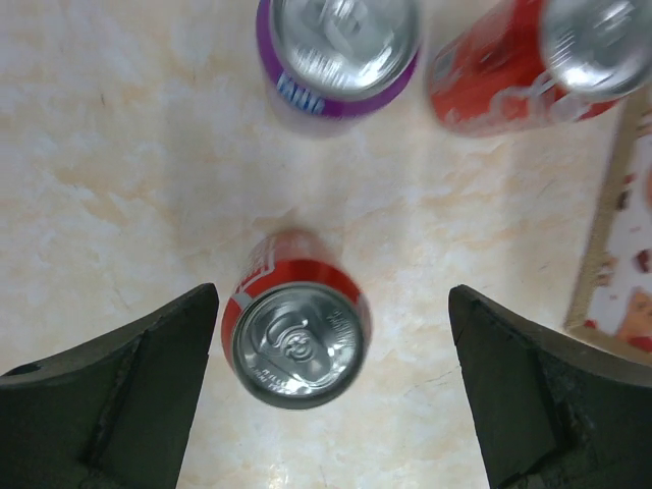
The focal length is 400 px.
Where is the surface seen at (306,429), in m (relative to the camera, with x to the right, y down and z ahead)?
(-0.018, 0.134, 0.288)

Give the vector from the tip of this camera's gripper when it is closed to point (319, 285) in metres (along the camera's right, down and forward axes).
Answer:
(-0.006, -0.003, 0.006)

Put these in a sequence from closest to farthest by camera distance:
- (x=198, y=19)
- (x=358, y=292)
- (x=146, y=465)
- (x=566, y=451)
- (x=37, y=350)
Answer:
(x=566, y=451), (x=146, y=465), (x=358, y=292), (x=198, y=19), (x=37, y=350)

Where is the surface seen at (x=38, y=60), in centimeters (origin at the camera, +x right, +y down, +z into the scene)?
(-17.1, -10.7, 22.9)

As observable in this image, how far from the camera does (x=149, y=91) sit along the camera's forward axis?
0.24 metres

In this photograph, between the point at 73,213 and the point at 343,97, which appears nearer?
the point at 343,97

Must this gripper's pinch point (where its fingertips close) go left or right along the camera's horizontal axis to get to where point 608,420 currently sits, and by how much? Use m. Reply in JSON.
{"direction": "right", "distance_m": 0.043}

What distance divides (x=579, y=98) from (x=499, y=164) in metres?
0.12

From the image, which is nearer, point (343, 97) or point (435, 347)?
point (343, 97)

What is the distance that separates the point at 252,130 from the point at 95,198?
0.348 feet

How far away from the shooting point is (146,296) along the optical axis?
259mm

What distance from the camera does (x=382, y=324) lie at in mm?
281

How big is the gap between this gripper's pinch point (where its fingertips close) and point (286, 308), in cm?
2.0

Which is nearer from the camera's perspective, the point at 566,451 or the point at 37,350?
the point at 566,451

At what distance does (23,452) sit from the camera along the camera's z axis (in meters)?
0.06

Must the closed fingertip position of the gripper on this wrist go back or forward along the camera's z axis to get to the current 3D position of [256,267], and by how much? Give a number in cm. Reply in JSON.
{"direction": "forward", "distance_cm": 3.0}

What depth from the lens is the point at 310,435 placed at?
289 millimetres

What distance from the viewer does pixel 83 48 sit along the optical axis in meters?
0.23

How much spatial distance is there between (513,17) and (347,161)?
0.409 feet

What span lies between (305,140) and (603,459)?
0.22 m

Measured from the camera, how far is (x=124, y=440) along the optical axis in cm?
8.5

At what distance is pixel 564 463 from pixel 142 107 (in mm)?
261

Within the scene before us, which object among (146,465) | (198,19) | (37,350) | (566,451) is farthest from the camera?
(37,350)

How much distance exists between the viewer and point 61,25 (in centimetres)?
22.8

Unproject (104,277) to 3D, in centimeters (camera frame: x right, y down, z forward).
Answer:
(-14.6, 2.1, 25.4)

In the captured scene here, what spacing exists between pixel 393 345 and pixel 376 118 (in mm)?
157

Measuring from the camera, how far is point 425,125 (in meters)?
0.26
